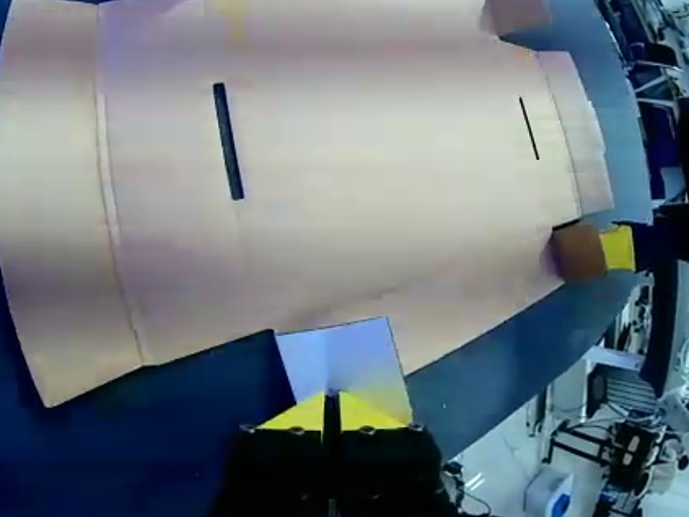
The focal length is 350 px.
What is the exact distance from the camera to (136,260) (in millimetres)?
94

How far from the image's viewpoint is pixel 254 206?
0.113 metres

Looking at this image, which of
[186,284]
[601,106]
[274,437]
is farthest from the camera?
[601,106]

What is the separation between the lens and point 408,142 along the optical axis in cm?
14.5

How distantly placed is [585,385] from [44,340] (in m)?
1.843

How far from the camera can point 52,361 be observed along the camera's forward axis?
79 millimetres

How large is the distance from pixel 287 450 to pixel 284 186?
85 mm

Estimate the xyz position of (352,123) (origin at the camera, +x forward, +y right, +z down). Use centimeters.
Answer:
(13.1, 0.4, -5.4)

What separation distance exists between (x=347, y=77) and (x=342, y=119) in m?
0.021

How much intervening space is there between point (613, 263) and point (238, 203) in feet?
0.659

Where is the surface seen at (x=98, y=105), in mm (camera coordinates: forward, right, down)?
(84, -81, -52)

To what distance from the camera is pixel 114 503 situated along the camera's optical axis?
85 mm

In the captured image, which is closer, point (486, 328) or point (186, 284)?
point (186, 284)

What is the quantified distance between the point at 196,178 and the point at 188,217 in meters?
0.013

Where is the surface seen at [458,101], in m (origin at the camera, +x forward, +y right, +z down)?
(0.161, 0.060, -0.083)

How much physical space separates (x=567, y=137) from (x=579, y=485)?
13.436ft

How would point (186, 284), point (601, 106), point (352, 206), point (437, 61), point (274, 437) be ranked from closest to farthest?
point (274, 437), point (186, 284), point (352, 206), point (437, 61), point (601, 106)

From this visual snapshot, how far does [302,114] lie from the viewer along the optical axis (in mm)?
121

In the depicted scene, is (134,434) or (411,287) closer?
(134,434)

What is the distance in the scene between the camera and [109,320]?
90mm

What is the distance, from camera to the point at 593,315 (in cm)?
26.0

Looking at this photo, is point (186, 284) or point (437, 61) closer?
point (186, 284)

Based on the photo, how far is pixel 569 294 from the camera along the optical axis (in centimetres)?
22.7
